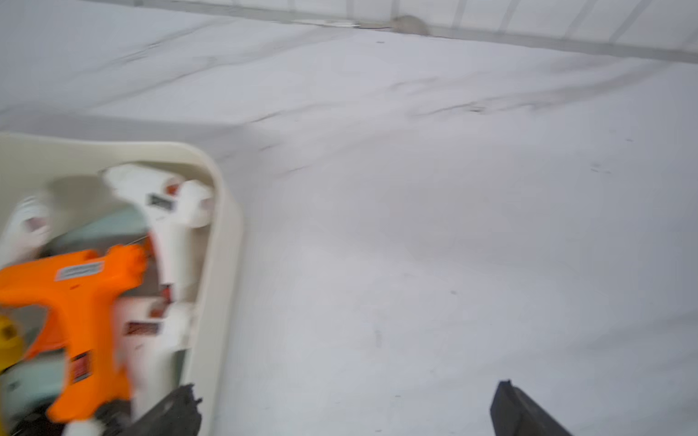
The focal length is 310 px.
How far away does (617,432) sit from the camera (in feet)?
0.78

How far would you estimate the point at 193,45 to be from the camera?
389 mm

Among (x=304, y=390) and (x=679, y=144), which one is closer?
(x=304, y=390)

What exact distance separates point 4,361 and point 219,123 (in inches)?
9.91

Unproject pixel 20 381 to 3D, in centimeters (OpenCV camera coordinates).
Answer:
(-22.2, 10.3, 20.3)

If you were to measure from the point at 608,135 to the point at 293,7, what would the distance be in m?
0.40

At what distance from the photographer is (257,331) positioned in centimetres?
27.1

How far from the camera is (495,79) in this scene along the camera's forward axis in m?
0.36

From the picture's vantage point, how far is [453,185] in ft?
1.02

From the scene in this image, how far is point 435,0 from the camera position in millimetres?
370

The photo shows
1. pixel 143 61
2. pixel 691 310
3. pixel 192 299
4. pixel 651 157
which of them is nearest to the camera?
pixel 192 299

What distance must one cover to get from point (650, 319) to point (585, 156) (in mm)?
153

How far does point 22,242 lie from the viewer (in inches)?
9.88

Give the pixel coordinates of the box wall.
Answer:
(226, 262)

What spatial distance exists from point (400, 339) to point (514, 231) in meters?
0.15

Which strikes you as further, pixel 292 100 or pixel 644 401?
pixel 292 100

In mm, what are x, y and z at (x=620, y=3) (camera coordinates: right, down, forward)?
(284, -209, 328)

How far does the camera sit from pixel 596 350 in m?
0.26
